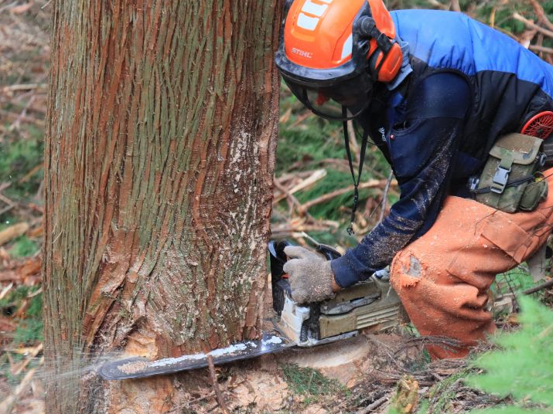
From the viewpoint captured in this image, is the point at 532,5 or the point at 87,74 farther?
the point at 532,5

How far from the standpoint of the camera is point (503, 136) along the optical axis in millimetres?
3145

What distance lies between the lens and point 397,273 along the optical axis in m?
3.10

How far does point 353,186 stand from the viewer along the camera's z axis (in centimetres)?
581

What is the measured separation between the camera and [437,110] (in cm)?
282

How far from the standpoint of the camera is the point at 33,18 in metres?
8.09

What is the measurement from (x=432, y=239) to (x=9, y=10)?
6.64 metres

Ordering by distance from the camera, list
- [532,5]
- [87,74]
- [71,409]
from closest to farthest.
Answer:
1. [87,74]
2. [71,409]
3. [532,5]

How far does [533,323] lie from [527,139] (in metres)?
1.73

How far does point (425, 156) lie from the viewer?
9.40ft

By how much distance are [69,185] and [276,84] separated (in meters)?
0.82

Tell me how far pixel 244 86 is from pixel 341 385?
4.23 feet

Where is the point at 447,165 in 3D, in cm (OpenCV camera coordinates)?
(67, -16, 293)

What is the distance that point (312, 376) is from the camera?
9.83 ft

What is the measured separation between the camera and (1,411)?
13.4 ft

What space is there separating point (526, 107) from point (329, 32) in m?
1.02

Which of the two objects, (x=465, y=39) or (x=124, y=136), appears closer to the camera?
(x=124, y=136)

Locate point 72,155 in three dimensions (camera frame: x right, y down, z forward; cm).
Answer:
(-72, -18, 255)

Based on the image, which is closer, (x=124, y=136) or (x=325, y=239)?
(x=124, y=136)

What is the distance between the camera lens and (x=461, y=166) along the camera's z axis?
3159mm

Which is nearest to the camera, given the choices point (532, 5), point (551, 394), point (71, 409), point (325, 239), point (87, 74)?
point (551, 394)

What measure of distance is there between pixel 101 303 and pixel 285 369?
2.62ft

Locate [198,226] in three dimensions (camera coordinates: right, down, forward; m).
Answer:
(-0.28, 0.07, 2.59)
